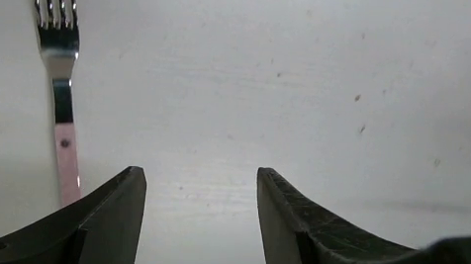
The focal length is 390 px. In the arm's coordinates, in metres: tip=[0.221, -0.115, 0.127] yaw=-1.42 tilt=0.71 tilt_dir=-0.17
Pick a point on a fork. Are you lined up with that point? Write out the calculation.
Fork: at (57, 22)
Going straight down, the gripper lands at: (157, 119)
Offset right in the image ≈ -0.058 m
Offset up in the image ≈ 0.062 m
Image right, in the arm's axes = (cos(yaw), sin(yaw)) = (cos(-1.42), sin(-1.42)) = (0.150, -0.989)
Image up, in the arm's axes = (-sin(yaw), cos(yaw)) = (0.989, 0.150)
Move = offset right × image right + offset up × image up = -0.058 × (0.150, -0.989) + 0.062 × (0.989, 0.150) = (0.053, 0.067) m
New position = tip + move = (0.221, -0.115) + (0.053, 0.067) = (0.274, -0.048) m
Length of the move = √(0.053² + 0.067²) = 0.085 m
Lined up (within 0.02 m)? 0.085 ≥ 0.02, so no
